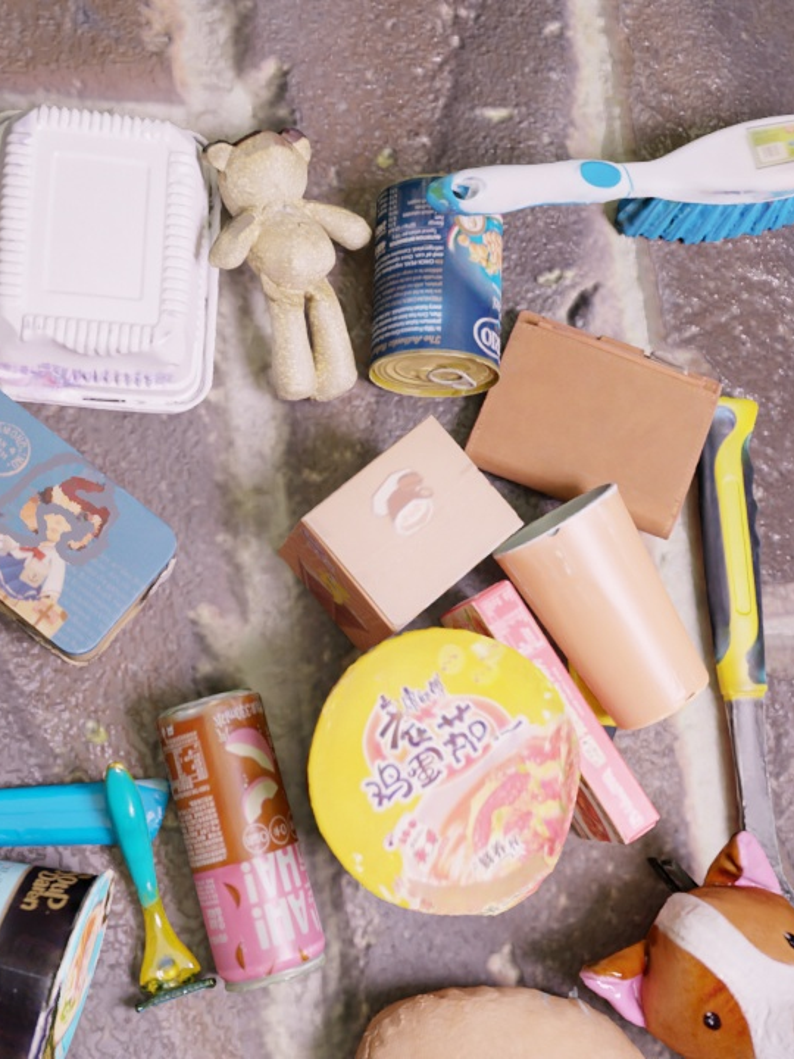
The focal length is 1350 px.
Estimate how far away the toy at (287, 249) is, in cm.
76.9
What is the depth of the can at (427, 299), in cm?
77.9
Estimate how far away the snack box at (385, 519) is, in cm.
73.4
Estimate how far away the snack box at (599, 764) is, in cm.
74.4
